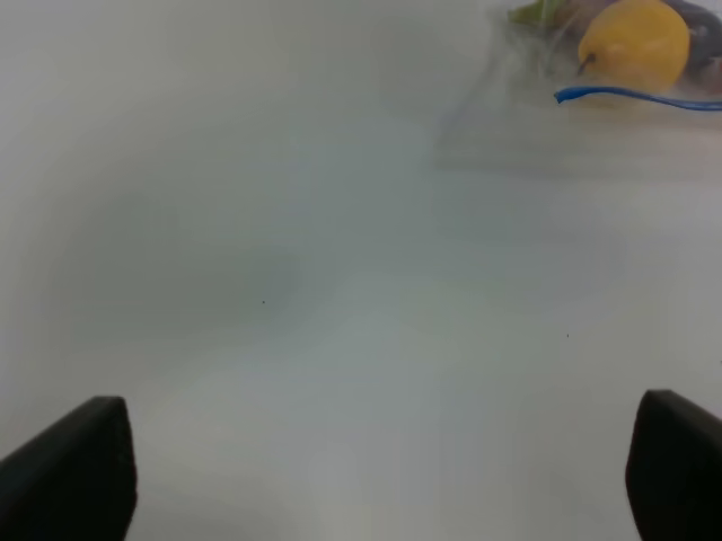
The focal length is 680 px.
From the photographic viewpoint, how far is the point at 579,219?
43.5 centimetres

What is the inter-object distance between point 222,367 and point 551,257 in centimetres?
20.5

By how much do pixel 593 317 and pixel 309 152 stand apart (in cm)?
20.7

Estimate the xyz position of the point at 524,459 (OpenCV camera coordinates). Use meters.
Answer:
(0.083, 0.097, 0.347)

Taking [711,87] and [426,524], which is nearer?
[426,524]

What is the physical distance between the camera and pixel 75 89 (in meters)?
0.480

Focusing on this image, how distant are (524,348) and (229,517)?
7.01 inches

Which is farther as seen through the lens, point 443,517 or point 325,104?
point 325,104

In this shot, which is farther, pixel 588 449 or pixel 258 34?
pixel 258 34

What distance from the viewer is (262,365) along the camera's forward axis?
0.370 m

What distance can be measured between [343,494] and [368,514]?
15mm

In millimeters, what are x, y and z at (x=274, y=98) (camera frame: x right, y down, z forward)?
(-60, -118, 484)

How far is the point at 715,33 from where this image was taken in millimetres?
461

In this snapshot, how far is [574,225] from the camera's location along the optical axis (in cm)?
43.2

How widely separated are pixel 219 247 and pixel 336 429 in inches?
5.24

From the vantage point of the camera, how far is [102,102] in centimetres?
47.4

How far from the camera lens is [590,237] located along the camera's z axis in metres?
0.427

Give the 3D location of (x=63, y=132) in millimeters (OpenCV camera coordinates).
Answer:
(-195, -89, 457)

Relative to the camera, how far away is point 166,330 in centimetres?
37.9

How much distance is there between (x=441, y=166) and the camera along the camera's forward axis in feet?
1.494

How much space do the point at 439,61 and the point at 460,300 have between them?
21.0cm
